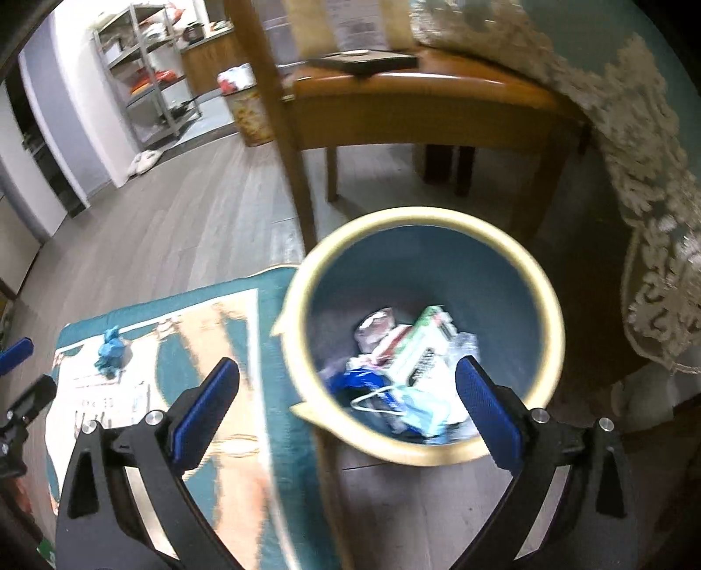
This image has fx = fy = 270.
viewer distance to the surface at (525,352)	0.228 m
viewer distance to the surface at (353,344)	0.417 m
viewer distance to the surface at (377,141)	0.271 m
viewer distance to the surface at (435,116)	0.224 m
